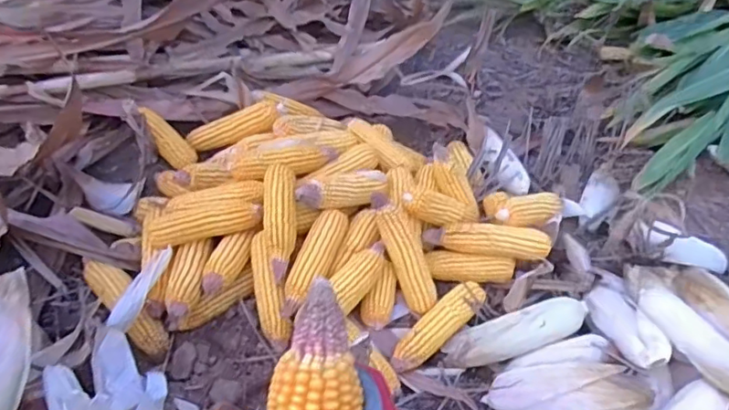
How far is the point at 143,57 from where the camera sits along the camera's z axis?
1260mm

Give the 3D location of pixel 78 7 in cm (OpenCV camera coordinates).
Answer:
(-65.4, -44.9, 133.7)

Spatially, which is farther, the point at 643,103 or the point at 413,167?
the point at 643,103

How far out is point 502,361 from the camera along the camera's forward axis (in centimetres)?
91.3

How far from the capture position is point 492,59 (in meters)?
1.651

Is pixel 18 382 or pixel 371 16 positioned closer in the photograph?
pixel 18 382

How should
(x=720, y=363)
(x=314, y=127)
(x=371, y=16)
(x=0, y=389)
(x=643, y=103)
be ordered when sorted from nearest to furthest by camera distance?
(x=0, y=389) → (x=720, y=363) → (x=314, y=127) → (x=643, y=103) → (x=371, y=16)

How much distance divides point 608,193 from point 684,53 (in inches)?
24.34

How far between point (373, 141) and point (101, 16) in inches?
25.67

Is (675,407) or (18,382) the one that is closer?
(18,382)

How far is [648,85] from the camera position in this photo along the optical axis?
4.819 feet

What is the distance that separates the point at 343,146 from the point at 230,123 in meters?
0.253

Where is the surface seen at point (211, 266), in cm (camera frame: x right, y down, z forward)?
(-25.0, 10.2, 93.5)

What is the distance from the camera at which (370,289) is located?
0.941 m

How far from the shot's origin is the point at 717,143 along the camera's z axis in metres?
1.402

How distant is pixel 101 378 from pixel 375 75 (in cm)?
81.9

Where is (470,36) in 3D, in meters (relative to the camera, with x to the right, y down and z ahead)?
(0.311, -0.488, 1.681)

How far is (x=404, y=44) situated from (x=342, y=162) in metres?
0.338

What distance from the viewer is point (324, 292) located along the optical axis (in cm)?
28.7

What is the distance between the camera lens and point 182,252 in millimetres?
970

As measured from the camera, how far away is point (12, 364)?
67.3cm

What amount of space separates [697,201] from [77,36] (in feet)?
4.550

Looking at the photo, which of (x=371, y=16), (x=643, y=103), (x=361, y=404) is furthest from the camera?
(x=371, y=16)
